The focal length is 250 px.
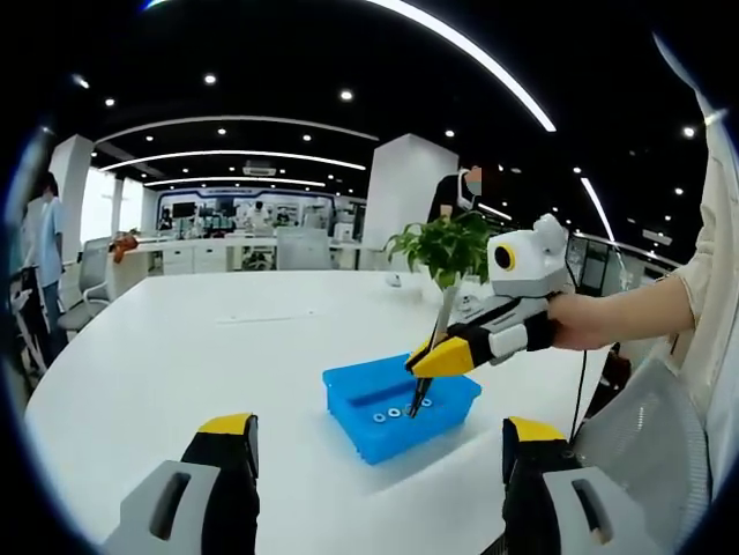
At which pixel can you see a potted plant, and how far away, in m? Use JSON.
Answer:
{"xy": [445, 244], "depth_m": 0.706}

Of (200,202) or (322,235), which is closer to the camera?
(322,235)

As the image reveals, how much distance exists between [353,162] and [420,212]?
7.987 ft

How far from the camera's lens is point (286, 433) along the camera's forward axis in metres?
0.23

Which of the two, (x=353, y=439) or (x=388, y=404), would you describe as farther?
(x=388, y=404)

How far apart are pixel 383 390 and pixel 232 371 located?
0.23m

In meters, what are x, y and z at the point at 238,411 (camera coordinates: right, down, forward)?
(-0.179, 0.136, 0.241)

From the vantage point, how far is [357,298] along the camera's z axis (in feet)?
2.57

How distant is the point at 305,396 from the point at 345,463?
4.75 inches

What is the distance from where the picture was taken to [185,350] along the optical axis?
32.4 cm

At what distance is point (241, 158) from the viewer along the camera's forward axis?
3939mm

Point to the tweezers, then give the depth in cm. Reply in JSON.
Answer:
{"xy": [440, 324], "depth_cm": 20.2}

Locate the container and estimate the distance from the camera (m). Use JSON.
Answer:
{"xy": [358, 426], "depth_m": 0.205}

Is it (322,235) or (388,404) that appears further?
(322,235)

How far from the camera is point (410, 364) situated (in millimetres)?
202

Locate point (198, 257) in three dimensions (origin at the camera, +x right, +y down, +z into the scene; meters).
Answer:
(-1.894, -0.449, 1.938)

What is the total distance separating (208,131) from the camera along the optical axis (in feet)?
8.21

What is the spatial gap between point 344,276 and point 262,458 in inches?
36.86

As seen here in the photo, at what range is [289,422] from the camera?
0.25 m

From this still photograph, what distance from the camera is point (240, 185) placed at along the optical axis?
13.957ft
